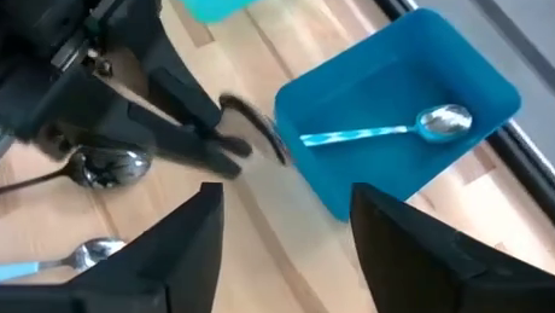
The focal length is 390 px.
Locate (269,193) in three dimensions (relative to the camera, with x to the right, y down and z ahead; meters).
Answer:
(-0.007, 0.032, 0.350)

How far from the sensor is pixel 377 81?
0.398 m

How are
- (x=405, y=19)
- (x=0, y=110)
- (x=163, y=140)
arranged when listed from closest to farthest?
1. (x=0, y=110)
2. (x=163, y=140)
3. (x=405, y=19)

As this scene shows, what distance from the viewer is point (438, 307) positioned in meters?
0.067

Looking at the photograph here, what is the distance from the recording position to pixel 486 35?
1.539 meters

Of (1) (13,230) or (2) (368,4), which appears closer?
(1) (13,230)

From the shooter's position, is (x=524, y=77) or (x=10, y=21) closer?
(x=10, y=21)

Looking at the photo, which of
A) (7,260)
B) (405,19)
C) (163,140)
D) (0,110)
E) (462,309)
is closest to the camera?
(462,309)

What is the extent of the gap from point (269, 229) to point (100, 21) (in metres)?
0.235

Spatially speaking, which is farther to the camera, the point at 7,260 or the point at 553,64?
the point at 553,64

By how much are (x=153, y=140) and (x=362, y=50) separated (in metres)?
0.249

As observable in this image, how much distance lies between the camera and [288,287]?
1.066 feet

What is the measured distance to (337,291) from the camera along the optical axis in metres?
0.328

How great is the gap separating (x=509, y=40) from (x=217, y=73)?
1.555 m

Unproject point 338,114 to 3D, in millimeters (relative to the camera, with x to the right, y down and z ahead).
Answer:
(58, -41, 381)

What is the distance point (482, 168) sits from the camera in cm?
38.1

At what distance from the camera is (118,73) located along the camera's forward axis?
16.1 cm

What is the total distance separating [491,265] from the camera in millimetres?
65

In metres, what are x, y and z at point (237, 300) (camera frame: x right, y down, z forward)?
(-0.033, 0.114, 0.317)

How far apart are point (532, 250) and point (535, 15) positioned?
1.632 meters

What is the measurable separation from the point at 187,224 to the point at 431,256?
45mm

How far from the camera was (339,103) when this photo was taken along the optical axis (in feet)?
1.263

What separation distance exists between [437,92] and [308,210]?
18.2 cm
